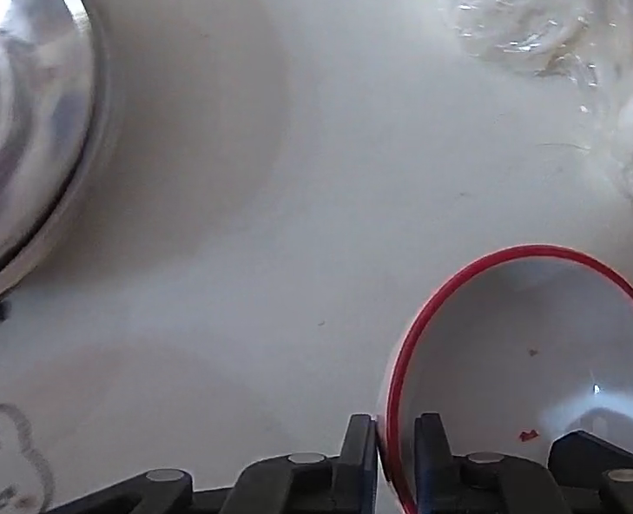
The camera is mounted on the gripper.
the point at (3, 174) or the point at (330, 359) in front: point at (3, 174)
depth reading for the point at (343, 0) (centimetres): 28.7
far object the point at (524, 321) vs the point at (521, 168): point at (521, 168)
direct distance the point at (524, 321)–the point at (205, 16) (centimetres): 18.2
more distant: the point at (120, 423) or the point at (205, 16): point at (205, 16)
